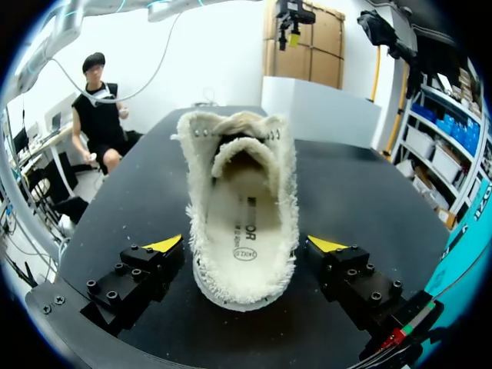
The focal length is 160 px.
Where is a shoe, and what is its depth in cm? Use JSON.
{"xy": [224, 186], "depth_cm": 15.9}
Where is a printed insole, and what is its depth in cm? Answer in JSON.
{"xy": [243, 222], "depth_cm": 13.4}
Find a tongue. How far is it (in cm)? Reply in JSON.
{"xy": [231, 153], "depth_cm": 12.7}
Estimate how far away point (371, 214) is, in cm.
17.6
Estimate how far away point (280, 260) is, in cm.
8.8
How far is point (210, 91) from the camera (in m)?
1.301
